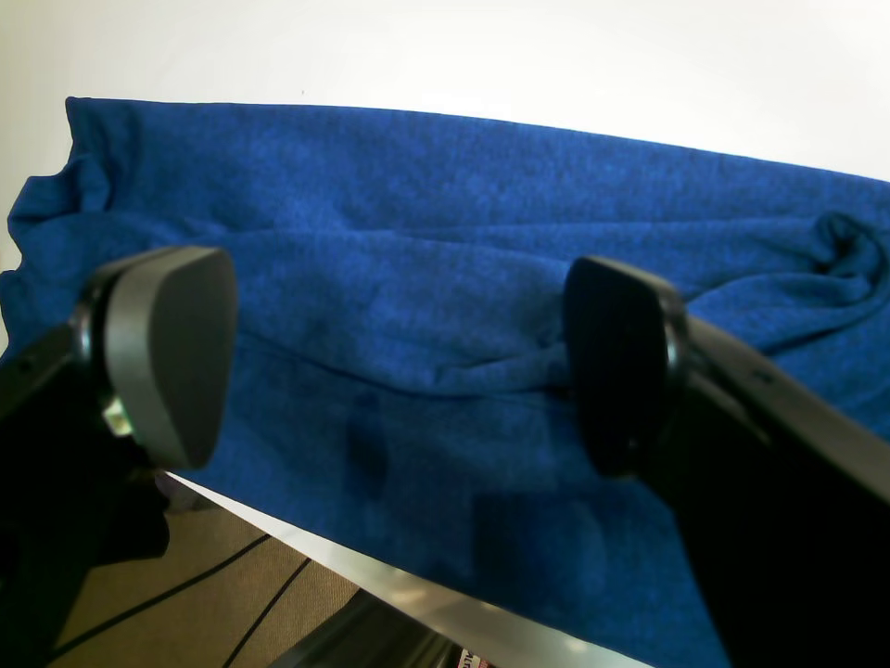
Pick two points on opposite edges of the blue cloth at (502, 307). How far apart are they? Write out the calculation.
Real span ~ 21.1 cm
Opposite edges: (458, 589), (532, 126)
Span in the image = sqrt((532 - 458)**2 + (589 - 126)**2) = 469 px
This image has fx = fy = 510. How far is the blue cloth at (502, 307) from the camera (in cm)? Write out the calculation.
Depth = focal length * real span / span in the image = 510 * 21.1 / 469 = 22.9 cm
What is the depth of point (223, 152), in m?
0.289
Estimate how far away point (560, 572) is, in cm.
21.0
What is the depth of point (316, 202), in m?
0.266
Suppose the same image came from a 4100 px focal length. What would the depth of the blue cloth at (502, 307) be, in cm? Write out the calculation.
Depth = focal length * real span / span in the image = 4100 * 21.1 / 469 = 184.5 cm
